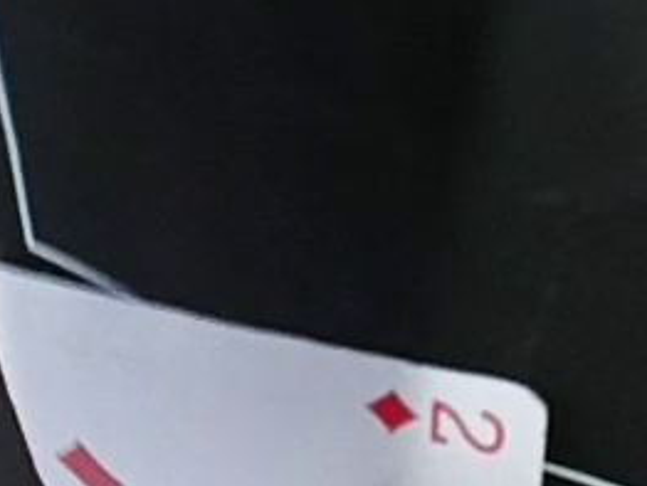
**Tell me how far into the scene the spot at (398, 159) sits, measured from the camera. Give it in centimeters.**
7.4

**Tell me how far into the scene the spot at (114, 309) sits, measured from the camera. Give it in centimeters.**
11.1

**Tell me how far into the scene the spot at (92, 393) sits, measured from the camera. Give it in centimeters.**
12.4

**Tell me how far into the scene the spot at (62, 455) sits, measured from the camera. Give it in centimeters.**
13.9

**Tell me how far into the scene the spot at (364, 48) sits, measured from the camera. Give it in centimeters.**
7.0

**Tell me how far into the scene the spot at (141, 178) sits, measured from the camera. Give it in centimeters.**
9.3

